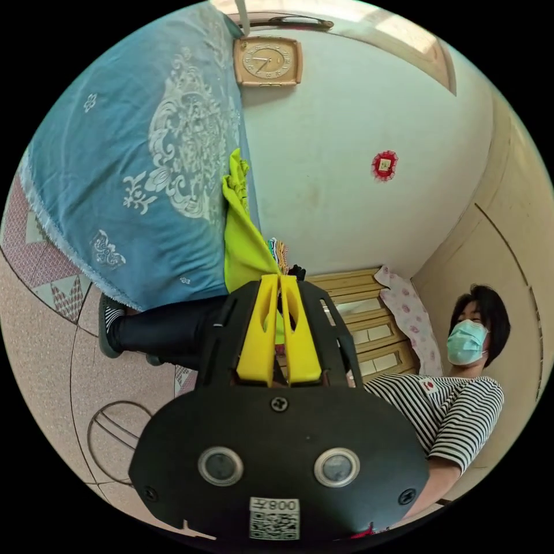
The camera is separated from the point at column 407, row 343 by 84.2 inches.
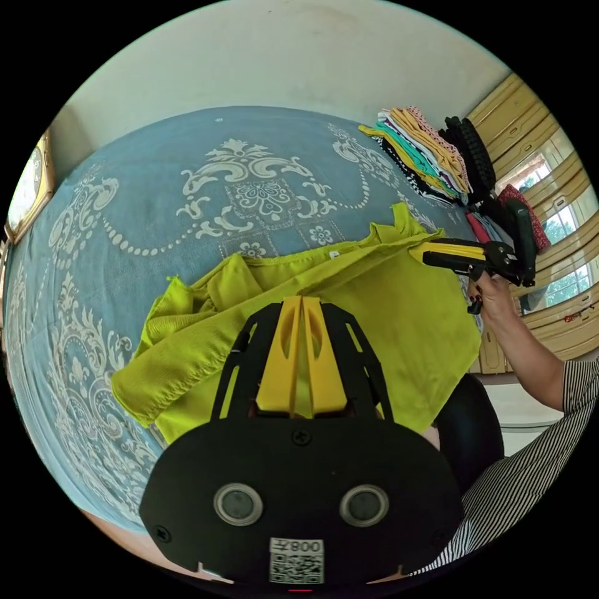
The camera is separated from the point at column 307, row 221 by 14.4 inches.
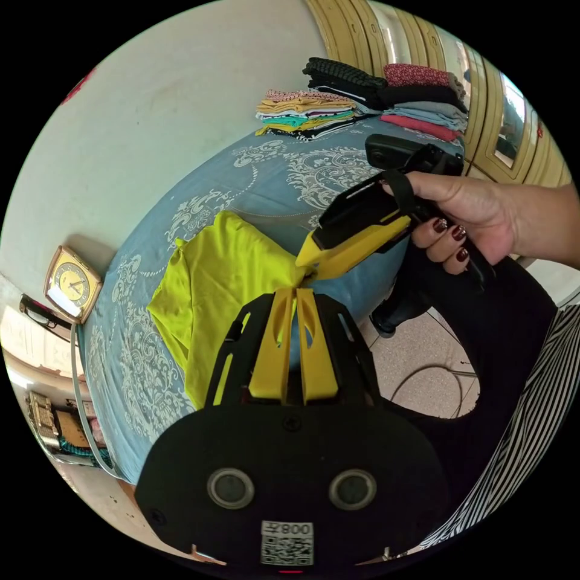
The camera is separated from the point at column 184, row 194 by 30.6 inches.
